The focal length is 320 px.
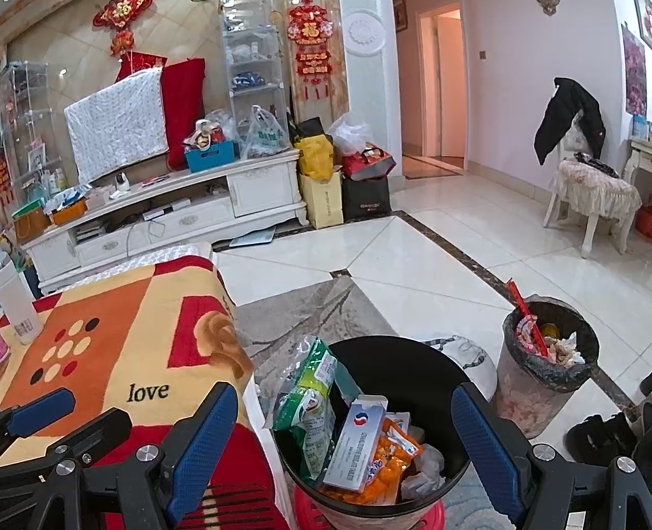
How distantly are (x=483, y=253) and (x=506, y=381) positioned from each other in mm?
1030

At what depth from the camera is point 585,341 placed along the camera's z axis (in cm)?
54.8

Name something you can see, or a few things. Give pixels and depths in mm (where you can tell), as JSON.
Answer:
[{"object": "TV cabinet", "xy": [200, 217], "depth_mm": 1766}, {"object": "green bag", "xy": [309, 396], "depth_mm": 276}, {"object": "white box", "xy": [356, 445], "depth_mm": 323}, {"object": "blanket-covered table", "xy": [95, 350], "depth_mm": 351}, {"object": "white bottle", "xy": [15, 303]}, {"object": "orange wrapper", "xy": [384, 468], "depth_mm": 302}]

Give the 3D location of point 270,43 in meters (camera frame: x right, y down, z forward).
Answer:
(-0.339, -1.323, 1.530)

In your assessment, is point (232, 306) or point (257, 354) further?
point (257, 354)

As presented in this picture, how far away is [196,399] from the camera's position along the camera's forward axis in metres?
0.279

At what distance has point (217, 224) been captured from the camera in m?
1.813

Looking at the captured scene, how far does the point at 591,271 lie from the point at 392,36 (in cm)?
205.6

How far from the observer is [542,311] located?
650 millimetres

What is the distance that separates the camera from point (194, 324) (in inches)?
15.31

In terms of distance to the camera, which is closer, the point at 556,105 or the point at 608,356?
the point at 608,356

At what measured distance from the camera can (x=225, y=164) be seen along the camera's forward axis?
1.691 m

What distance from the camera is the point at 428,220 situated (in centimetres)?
192.6

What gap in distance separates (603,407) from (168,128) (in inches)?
99.79

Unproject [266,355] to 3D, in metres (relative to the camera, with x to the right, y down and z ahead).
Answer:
(-0.198, 0.296, 1.015)

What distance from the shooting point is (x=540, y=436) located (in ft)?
1.986

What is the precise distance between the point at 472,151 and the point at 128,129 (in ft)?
10.319

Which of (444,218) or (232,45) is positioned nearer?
(232,45)
